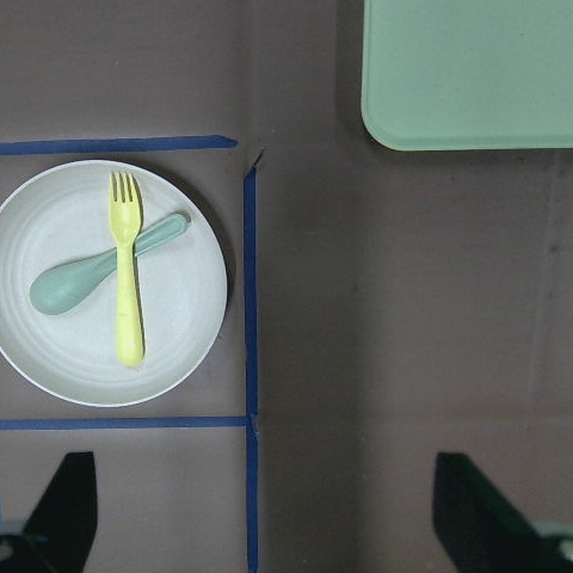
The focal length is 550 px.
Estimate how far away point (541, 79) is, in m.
0.422
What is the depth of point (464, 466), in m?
0.136
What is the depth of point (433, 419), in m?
0.484
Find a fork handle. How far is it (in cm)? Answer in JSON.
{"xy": [128, 310], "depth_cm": 46.1}
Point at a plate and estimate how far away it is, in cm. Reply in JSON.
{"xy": [51, 223], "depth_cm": 45.5}
